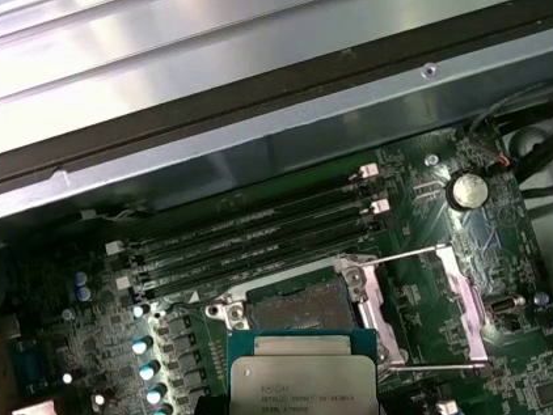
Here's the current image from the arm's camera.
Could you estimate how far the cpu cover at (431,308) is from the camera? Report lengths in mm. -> I'd estimate 296 mm.
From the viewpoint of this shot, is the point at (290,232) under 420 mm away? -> Yes
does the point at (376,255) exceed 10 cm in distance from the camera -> Yes
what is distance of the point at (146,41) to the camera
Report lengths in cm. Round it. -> Somewhere near 32 cm.
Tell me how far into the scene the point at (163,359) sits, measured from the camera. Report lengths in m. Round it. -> Its depth is about 0.29 m.
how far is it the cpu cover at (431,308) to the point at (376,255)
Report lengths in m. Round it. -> Looks like 0.04 m.
